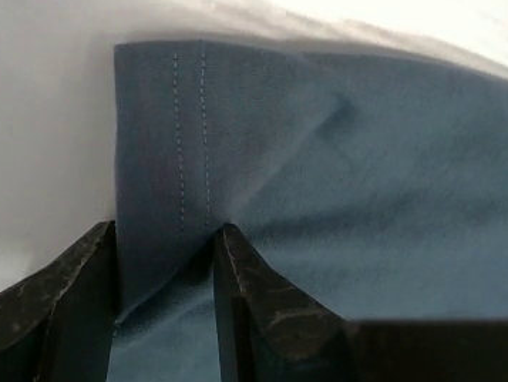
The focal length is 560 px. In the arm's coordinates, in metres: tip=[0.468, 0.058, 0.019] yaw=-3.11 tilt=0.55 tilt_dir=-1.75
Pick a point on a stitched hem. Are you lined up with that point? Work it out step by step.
Stitched hem: at (189, 138)
Going straight down, the gripper lands at: (164, 235)
Error right in the image ≈ 0.006 m
Error up in the image ≈ 0.029 m
Image right, in the arm's axes = (cos(yaw), sin(yaw)) = (cos(-3.11), sin(-3.11)) = (-1.000, -0.032)
Image up, in the arm's axes = (-sin(yaw), cos(yaw)) = (0.032, -1.000)
Move = error right · image right + error up · image up = 0.006 · (-1.000, -0.032) + 0.029 · (0.032, -1.000) = (-0.005, -0.029) m
New position = tip + move = (0.468, 0.058) + (-0.005, -0.029) = (0.463, 0.029) m
Length of the move = √((-0.005)² + (-0.029)²) = 0.029 m
Lined up (within 0.02 m)? 0.029 ≥ 0.02, so no
